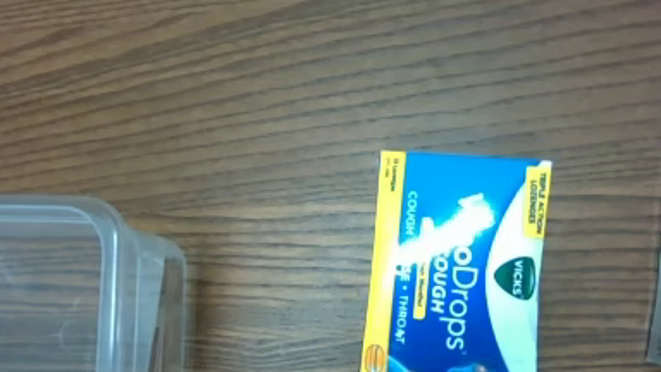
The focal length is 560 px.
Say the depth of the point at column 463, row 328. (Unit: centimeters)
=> Roughly 25.8 centimeters
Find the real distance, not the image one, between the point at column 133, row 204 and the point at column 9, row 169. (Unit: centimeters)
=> Roughly 8.7 centimeters
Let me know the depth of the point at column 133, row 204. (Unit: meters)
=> Roughly 0.325 meters
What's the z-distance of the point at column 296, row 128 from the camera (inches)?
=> Roughly 12.6 inches
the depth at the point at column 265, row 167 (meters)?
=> Roughly 0.317 meters
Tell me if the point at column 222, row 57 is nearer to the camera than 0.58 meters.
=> Yes
